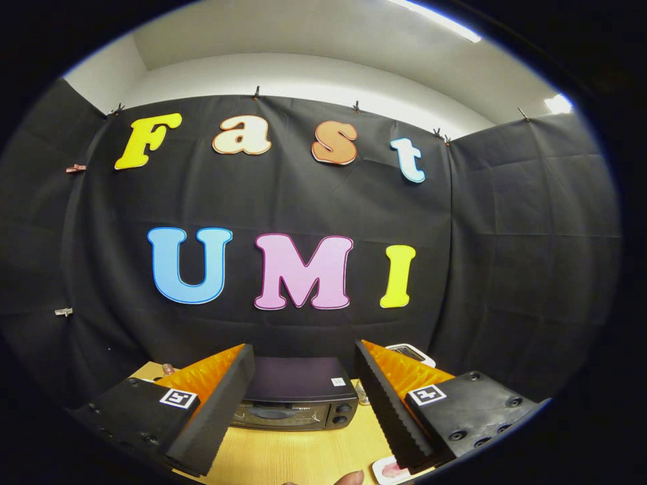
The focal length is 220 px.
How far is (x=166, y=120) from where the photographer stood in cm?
61.9

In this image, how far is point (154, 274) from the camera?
24.46 inches

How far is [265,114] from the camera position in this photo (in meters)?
0.768

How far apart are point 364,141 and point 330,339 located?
99.6cm

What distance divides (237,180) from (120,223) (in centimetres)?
54.7

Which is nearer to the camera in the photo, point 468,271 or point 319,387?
point 319,387

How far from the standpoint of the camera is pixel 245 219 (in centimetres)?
73.7

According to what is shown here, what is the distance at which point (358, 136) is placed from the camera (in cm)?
87.9

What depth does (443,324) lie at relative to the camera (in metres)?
0.949

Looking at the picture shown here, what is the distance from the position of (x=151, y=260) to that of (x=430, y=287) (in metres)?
1.221

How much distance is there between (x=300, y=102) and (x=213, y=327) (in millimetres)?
1170

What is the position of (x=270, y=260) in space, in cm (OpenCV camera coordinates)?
(-18.6, 7.2, 75.1)

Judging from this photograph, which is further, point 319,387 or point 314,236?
point 314,236

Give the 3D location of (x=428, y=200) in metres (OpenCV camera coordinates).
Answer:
(0.524, -0.238, 0.965)

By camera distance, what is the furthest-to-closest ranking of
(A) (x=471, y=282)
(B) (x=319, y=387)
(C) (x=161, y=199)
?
(A) (x=471, y=282) → (C) (x=161, y=199) → (B) (x=319, y=387)

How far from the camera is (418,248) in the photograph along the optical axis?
0.931m

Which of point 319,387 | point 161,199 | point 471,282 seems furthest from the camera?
point 471,282

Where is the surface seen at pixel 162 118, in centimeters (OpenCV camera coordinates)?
(-71.8, -66.6, 61.0)

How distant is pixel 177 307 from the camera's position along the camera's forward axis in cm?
64.1

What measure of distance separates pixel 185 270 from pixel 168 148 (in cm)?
58.8

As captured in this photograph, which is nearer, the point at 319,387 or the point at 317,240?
the point at 319,387

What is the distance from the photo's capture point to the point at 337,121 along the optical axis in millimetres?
856

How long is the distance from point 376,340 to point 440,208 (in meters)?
0.795
